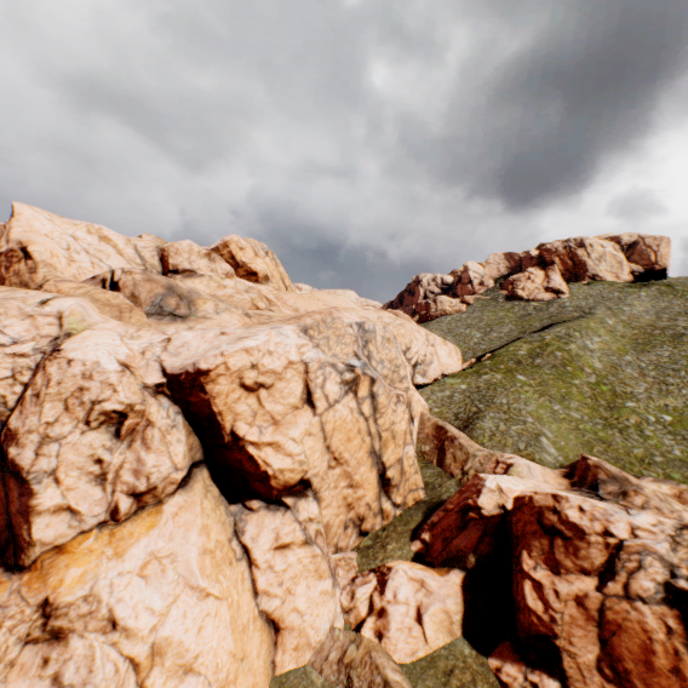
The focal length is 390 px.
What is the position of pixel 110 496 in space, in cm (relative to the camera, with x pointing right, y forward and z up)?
(-1110, 1855, -726)

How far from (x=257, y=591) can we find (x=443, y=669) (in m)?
9.34

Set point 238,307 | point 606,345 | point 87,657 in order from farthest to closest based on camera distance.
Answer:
point 606,345
point 238,307
point 87,657

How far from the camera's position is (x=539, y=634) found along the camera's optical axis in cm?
1677

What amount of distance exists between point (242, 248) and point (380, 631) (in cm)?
4199

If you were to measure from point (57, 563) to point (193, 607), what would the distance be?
609 cm

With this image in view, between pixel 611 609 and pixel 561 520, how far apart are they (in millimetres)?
4130

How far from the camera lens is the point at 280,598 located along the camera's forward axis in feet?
63.4

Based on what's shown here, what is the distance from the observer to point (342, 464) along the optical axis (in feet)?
80.8

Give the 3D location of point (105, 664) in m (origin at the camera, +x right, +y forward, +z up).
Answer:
(-8.38, 13.69, -11.30)

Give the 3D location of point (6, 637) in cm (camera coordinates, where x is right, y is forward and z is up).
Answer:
(-1237, 1430, -1079)

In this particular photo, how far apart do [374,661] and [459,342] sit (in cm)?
6177

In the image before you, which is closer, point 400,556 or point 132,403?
point 132,403

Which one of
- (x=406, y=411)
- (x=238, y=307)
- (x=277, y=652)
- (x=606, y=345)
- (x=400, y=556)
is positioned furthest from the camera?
(x=606, y=345)

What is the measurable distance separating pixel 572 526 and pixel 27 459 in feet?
86.6

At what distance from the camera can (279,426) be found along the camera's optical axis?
22190mm

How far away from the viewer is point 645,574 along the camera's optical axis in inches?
640

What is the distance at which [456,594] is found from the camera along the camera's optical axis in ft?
67.8

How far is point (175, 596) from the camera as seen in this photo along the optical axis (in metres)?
16.1

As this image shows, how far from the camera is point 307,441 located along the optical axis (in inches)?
884

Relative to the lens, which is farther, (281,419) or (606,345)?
(606,345)

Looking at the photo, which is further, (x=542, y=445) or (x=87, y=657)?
(x=542, y=445)

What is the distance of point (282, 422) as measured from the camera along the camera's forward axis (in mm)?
22424
